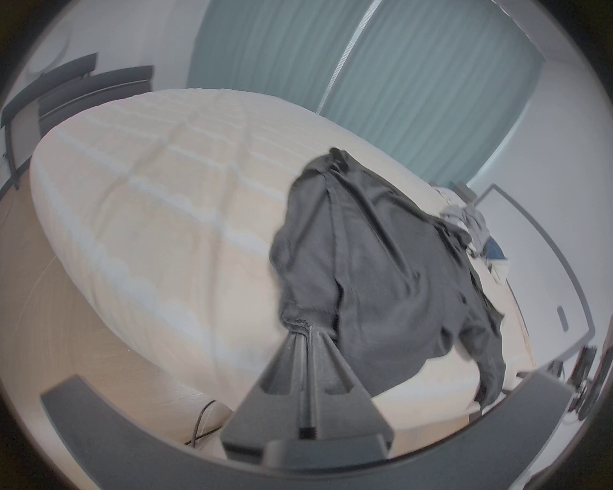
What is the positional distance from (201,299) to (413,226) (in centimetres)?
34.9

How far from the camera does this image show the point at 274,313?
0.100 m

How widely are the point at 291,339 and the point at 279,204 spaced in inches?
5.12

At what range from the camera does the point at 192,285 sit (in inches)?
3.51

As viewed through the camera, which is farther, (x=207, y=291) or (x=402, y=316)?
(x=402, y=316)

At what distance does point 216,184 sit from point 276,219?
0.073m

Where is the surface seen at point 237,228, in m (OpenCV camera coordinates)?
(-0.056, -0.013, 0.129)

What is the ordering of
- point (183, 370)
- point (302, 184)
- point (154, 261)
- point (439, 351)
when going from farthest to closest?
point (302, 184) > point (439, 351) > point (154, 261) > point (183, 370)

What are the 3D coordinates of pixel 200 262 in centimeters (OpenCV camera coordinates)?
(-7.1, 1.2, 10.0)

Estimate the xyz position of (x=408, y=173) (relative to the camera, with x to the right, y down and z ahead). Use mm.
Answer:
(665, -468, 920)

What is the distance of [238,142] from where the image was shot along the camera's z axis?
221 mm

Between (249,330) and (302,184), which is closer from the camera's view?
(249,330)

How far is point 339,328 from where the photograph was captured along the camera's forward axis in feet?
0.329

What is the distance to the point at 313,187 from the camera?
20.3 centimetres

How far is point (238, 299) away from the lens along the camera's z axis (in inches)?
3.80

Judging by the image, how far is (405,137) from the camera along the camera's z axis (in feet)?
3.968

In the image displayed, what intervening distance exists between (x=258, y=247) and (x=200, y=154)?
0.518 feet

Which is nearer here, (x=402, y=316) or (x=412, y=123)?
(x=402, y=316)

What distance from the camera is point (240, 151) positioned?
8.03 inches

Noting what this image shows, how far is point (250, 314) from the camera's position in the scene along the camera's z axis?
0.094m

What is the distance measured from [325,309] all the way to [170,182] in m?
0.179

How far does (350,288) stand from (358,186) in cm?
17.6

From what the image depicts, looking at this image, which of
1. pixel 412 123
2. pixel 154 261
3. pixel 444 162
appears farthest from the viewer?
pixel 444 162
